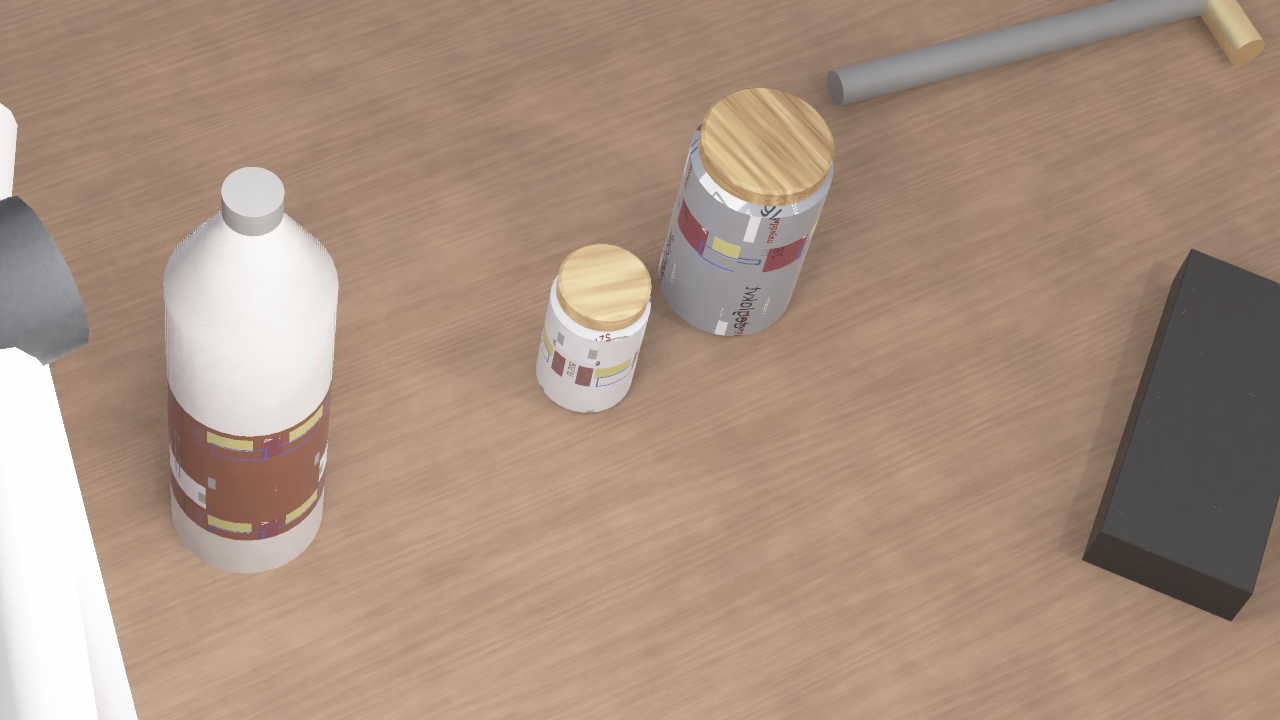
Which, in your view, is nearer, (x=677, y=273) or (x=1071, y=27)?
(x=677, y=273)

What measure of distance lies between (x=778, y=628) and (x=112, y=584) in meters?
0.39

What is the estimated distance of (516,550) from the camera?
1427mm

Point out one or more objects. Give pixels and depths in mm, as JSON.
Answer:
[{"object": "bottle", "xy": [249, 379], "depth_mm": 1218}]

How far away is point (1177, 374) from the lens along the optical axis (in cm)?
151.9

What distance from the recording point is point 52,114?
154.9 cm

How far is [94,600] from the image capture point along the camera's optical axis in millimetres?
953

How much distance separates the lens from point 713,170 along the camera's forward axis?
1.41 m

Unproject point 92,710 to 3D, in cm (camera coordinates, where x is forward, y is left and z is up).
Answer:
(82.9, 18.8, -12.1)

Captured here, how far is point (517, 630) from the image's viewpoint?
1.40 m

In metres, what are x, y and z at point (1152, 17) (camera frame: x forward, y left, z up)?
(1.709, -0.364, 0.243)

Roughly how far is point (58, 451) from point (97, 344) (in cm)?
58.4

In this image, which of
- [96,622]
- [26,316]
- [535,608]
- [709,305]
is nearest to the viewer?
[26,316]

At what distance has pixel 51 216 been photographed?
4.943ft

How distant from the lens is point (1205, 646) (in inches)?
57.45

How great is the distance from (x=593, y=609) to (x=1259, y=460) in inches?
16.81

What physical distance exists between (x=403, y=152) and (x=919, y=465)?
392mm

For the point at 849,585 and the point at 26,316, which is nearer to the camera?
the point at 26,316
